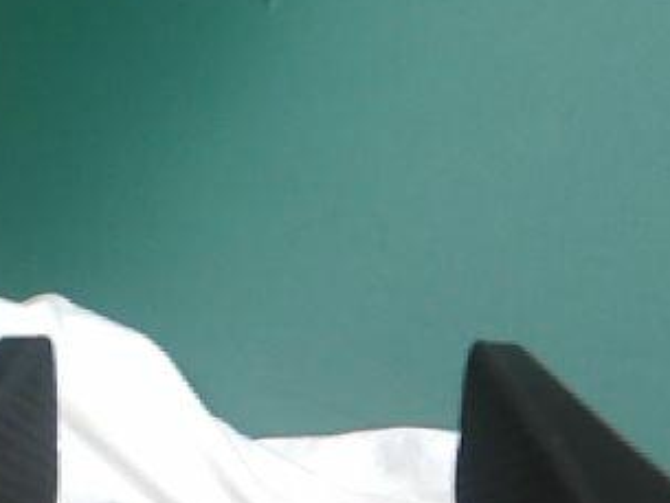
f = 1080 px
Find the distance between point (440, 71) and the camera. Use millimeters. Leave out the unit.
368
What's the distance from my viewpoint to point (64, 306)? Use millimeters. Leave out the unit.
338
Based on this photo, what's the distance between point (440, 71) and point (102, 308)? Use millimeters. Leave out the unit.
138
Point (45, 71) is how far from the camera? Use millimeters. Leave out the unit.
374
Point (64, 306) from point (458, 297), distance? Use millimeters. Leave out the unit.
123
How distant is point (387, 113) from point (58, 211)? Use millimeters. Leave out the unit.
116
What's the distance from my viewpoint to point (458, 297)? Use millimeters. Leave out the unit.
346
